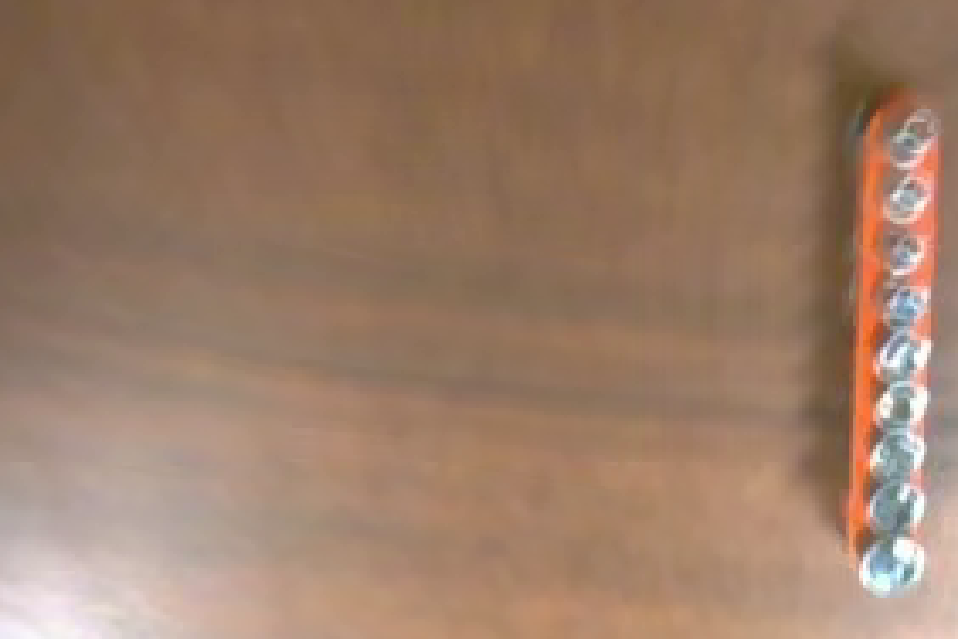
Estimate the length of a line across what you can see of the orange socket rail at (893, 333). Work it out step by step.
Actual span ≈ 12.3 cm
Edges: (886, 593), (900, 94)
Span in the image = √((900 − 886)² + (593 − 94)²) = 499 px
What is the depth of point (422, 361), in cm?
28.0
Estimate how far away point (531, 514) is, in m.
0.30
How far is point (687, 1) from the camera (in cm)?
25.0
